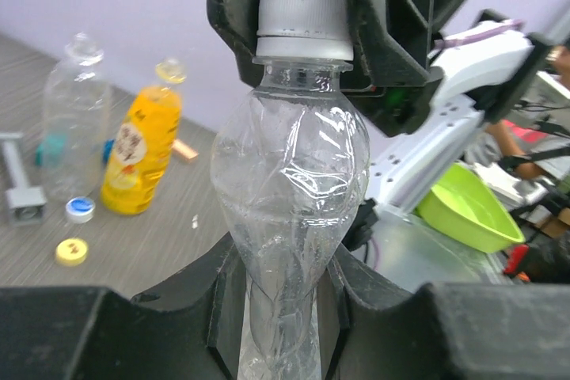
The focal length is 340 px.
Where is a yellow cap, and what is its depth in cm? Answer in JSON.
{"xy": [71, 248], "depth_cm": 38.3}
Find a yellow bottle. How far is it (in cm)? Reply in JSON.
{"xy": [138, 160], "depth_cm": 41.2}
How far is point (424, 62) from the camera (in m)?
0.142
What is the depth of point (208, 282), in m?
0.084
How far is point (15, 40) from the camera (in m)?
0.666
